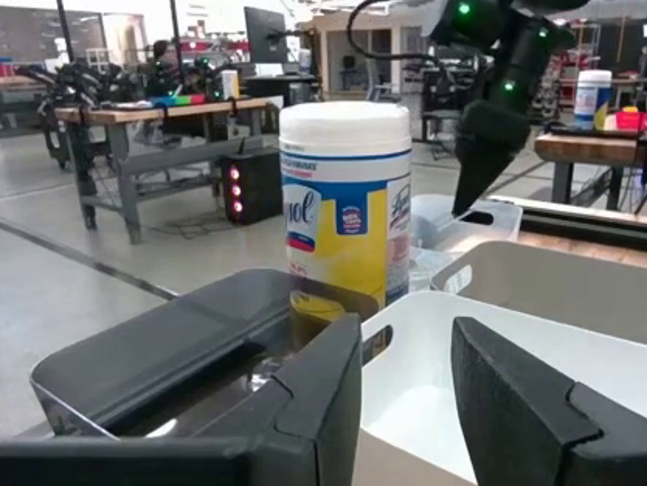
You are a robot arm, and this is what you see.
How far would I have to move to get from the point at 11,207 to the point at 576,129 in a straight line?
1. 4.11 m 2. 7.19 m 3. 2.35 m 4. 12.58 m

1.

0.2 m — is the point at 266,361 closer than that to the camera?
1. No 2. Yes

1.

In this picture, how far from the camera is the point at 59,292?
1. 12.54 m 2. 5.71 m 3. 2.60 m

3.

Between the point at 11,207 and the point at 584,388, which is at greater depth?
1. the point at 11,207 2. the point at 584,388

1.

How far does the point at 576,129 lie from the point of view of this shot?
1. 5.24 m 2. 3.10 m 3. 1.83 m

3.

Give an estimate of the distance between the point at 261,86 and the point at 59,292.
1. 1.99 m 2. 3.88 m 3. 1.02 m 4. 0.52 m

1.

